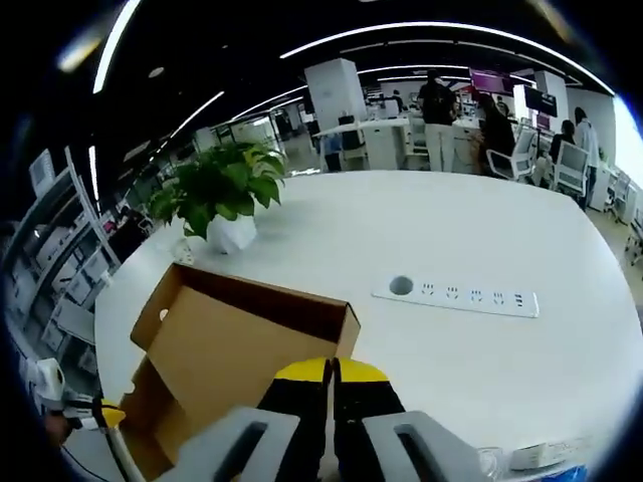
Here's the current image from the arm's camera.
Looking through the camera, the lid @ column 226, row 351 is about 18.2 centimeters away.
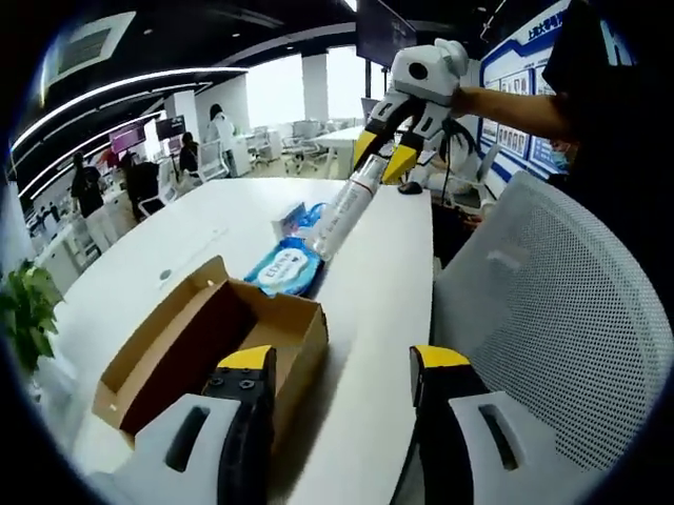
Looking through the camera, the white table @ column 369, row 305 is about 36.5 centimeters away.
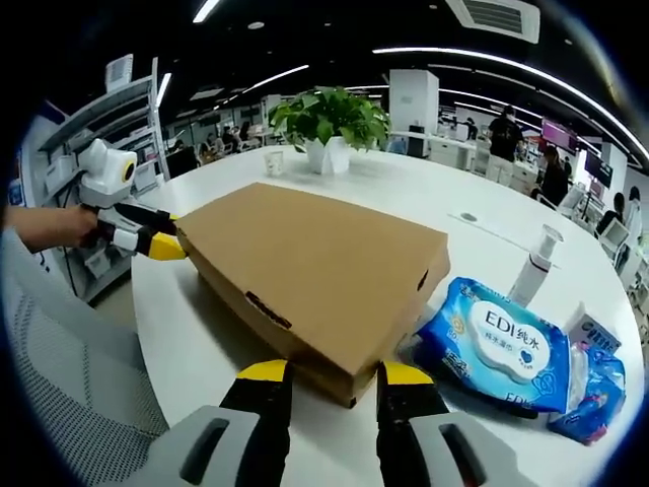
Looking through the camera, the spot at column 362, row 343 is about 9.0 centimeters away.
